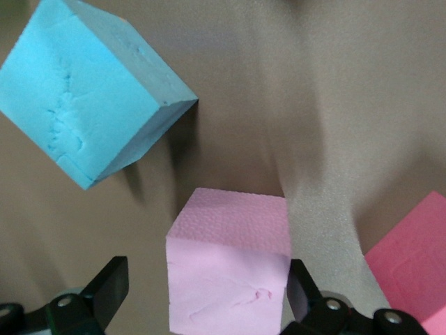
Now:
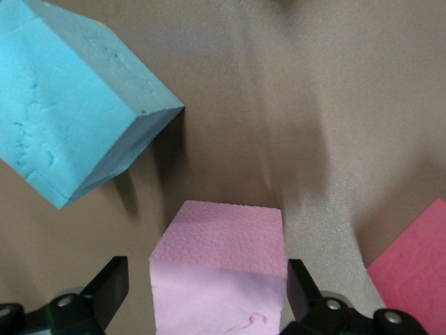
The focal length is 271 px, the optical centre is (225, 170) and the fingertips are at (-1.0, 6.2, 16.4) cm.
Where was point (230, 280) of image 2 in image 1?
[238, 258]
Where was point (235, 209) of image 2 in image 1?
[243, 196]
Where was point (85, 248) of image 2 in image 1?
[101, 232]
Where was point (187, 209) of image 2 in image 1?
[198, 195]
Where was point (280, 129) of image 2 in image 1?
[287, 122]
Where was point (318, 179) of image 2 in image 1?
[322, 170]
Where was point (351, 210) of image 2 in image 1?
[351, 200]
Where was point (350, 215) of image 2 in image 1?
[350, 204]
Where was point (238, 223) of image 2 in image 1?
[246, 209]
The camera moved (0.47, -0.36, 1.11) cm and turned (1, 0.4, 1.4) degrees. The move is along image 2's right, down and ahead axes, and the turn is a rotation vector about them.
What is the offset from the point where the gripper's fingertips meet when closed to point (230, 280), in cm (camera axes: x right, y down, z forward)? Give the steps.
Match in image 1: (238, 258)
Lens distortion: small
With the camera's turn undone = (238, 258) rotated by (-1, -0.4, -1.4) degrees = (238, 263)
Shift in y = 263 - 280 = -17 px
Pixels from centre = 263 - 170 = 93 px
Depth = (focal length * move down - pixels from centre * move ahead) / shift = (271 * (-0.36) - 93 * 1.11) / (-17) = (-97.56 - 103.23) / (-17) = -200.79 / (-17) = 11.8 cm
Right of the camera = (x - centre x) * depth / focal length = (230 - 225) * 11.8 / 271 = 0.2 cm
Down from the camera = (y - centre y) * depth / focal length = (280 - 170) * 11.8 / 271 = 4.8 cm
Offset = (right, down, depth) - fingertips = (0.2, 4.8, 11.8) - (-1.0, 6.2, 16.4) = (1.2, -1.4, -4.6) cm
Is that point where the fingertips would close? no
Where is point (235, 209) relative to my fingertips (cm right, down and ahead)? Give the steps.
Match in image 1: (243, 196)
Lens distortion: small
With the camera's turn undone = (243, 196) rotated by (-1, -0.4, -1.4) degrees = (242, 200)
Shift in y = 200 - 209 = -9 px, too small to triangulate
Depth ~ 16.2 cm
Right of the camera = (x - centre x) * depth / focal length = (235 - 225) * 16.2 / 271 = 0.6 cm
Down from the camera = (y - centre y) * depth / focal length = (209 - 170) * 16.2 / 271 = 2.3 cm
Offset = (right, down, depth) - fingertips = (0.6, 2.3, 16.2) - (-1.0, 6.2, 16.4) = (1.6, -3.9, -0.2) cm
Is that point where the fingertips would close? no
